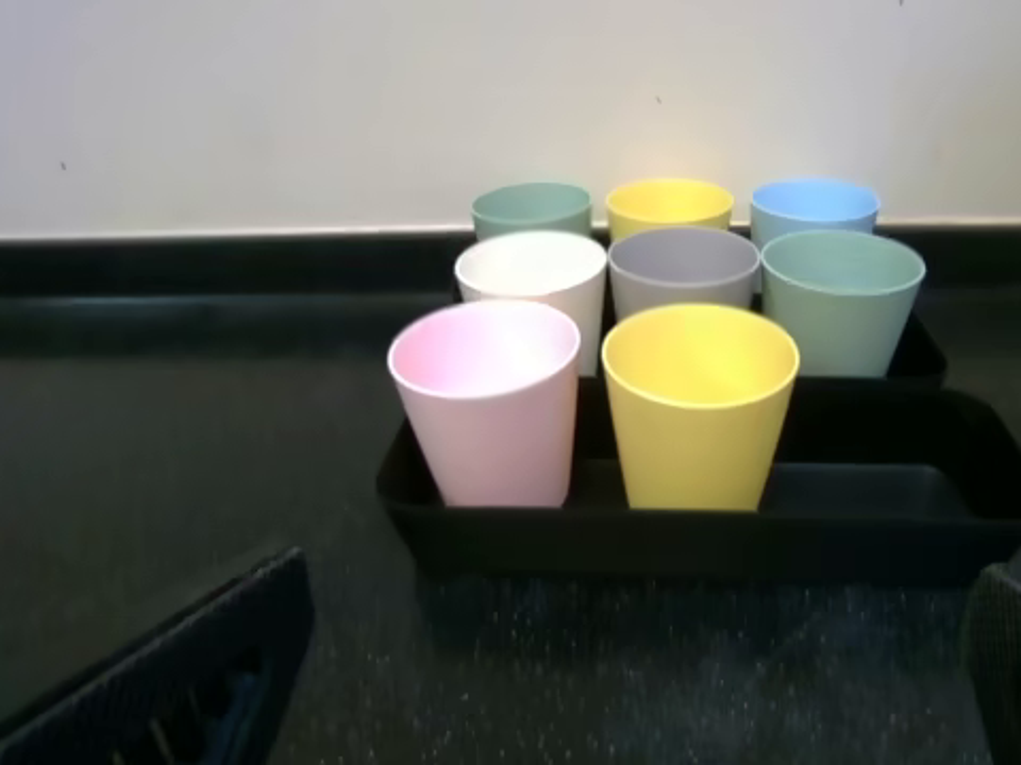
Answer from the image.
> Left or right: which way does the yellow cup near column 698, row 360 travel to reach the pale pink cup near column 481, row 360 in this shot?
Left
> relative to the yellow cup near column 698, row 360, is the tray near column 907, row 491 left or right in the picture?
Right
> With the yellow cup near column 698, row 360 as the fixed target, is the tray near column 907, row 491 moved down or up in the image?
Up
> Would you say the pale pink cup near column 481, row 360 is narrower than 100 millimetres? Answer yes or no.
Yes
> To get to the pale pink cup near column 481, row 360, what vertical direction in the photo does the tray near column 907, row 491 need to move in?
Up
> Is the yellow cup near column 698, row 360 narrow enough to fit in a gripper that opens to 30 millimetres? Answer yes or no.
No
